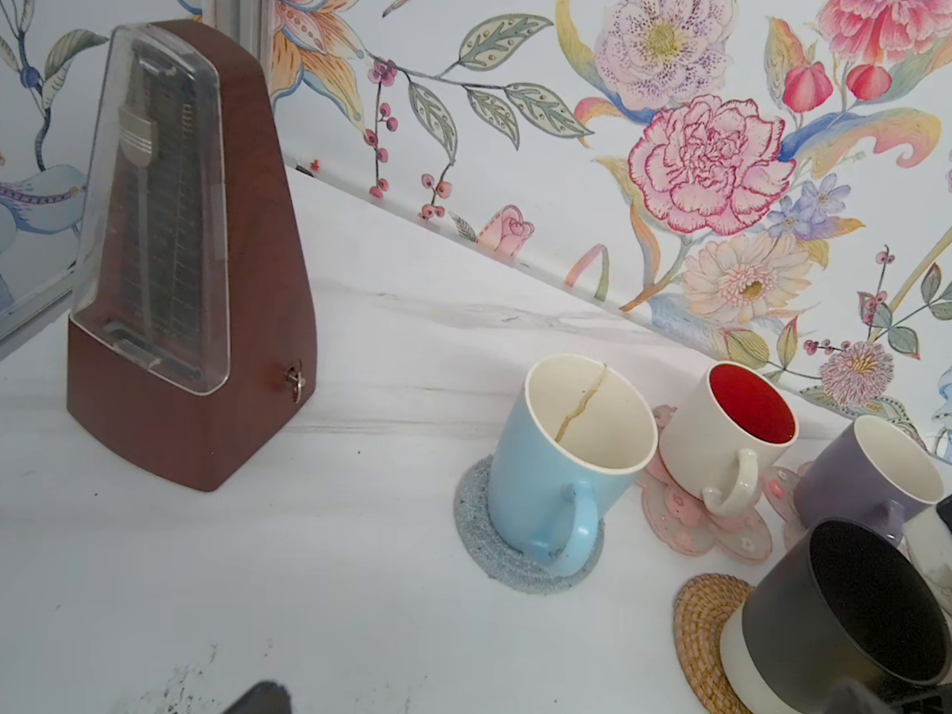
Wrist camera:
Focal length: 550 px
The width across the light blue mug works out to 72mm.
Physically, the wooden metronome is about 208mm in length.
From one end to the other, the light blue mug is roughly 121mm.
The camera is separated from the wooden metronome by 258mm.
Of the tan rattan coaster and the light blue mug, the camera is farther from the tan rattan coaster.
